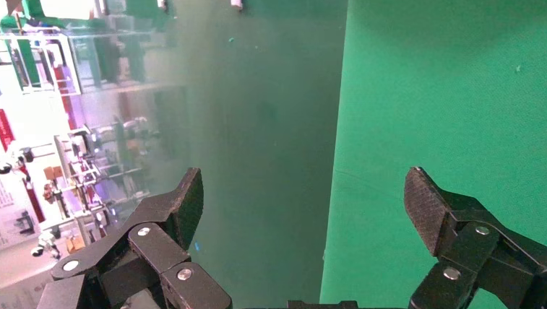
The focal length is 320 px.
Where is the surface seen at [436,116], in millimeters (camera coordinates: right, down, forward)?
(123, -29, 234)

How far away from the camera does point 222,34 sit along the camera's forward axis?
41.4 cm

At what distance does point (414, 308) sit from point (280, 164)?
0.318m

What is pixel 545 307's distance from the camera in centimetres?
8.5

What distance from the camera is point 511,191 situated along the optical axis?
209 mm

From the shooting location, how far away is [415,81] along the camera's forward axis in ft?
0.781

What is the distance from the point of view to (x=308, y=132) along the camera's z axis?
33.9 centimetres

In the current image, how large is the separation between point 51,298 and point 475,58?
251 millimetres

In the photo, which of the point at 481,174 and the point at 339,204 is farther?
the point at 339,204

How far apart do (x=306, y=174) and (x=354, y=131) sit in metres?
0.090

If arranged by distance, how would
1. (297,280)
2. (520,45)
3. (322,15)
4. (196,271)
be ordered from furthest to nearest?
(297,280) → (322,15) → (520,45) → (196,271)

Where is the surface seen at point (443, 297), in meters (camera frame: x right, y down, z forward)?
(0.042, 0.035, 0.075)

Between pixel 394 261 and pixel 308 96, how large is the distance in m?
0.184

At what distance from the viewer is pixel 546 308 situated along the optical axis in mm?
84

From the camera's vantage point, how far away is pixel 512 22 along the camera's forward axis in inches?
7.37

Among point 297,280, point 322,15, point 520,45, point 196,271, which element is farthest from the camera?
point 297,280

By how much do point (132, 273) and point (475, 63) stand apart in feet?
0.761

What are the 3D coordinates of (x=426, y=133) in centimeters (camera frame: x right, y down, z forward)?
(12.0, -1.7, 24.2)

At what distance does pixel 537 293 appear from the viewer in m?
0.089

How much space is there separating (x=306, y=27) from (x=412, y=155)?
15.7 cm

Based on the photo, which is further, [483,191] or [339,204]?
[339,204]

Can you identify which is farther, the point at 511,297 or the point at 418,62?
the point at 418,62

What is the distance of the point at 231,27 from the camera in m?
0.393
